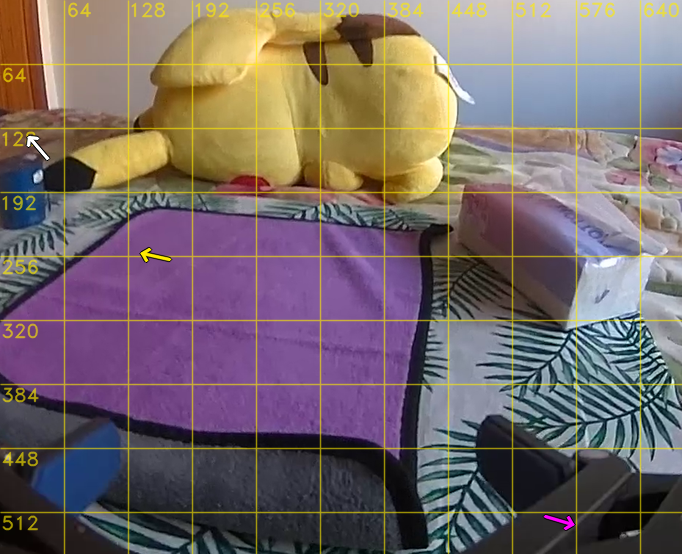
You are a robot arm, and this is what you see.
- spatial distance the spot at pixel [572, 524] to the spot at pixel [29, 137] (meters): 0.952
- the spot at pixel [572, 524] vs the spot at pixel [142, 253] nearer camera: spot at pixel [572, 524]
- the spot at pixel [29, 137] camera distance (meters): 0.789
